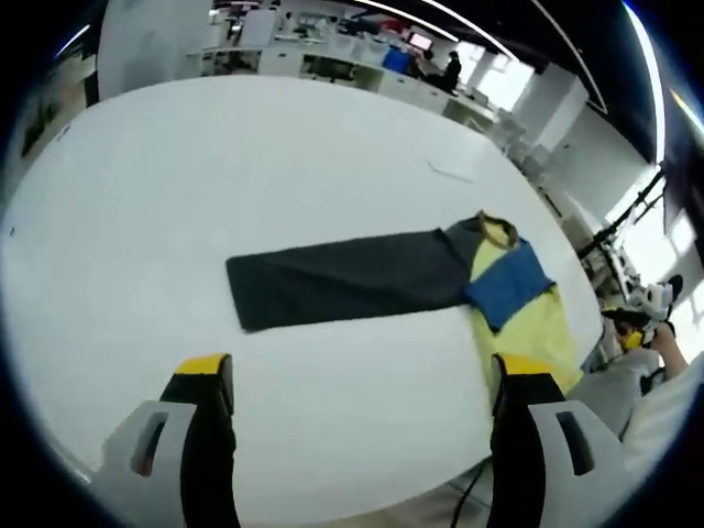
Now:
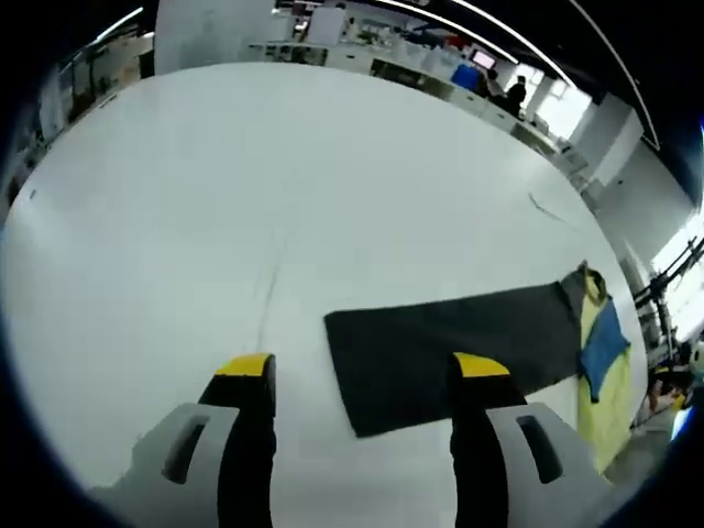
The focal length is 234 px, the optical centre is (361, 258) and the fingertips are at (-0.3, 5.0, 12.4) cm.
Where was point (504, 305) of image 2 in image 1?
[378, 247]
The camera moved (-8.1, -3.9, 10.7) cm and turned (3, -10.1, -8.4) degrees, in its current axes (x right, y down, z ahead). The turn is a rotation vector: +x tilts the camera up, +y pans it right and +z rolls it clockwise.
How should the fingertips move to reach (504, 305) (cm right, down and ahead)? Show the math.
Match in image 1: (378, 247)
Lens distortion: too large to triangulate
Estimated depth: about 20.2 cm
Right of the camera: about 14.6 cm
Down from the camera: about 4.7 cm
From the fingertips = (right, down, depth) - fingertips = (14.6, 4.7, 20.2) - (-0.3, 5.0, 12.4) = (14.9, -0.3, 7.8) cm
Between the fingers? no
